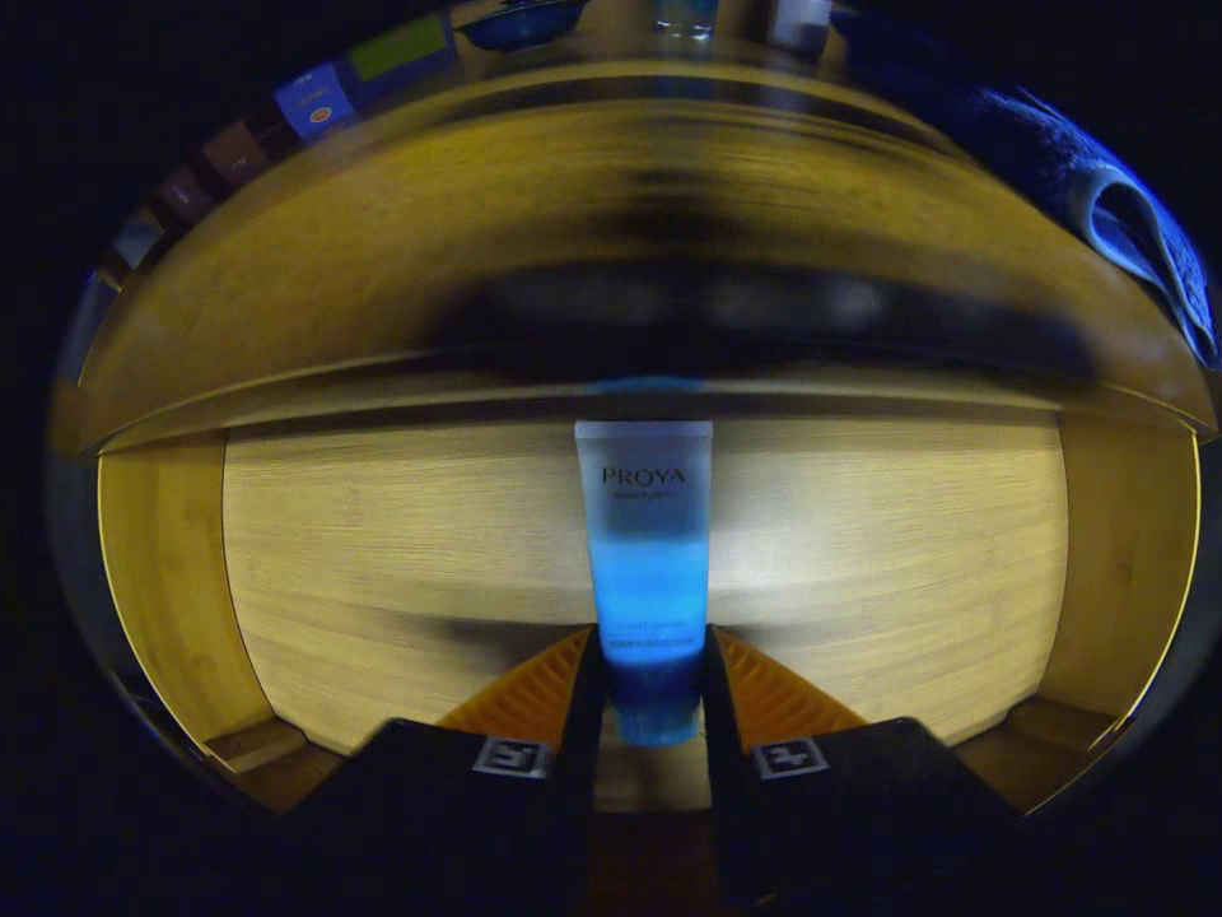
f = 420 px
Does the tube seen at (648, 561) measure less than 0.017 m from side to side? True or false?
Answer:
false
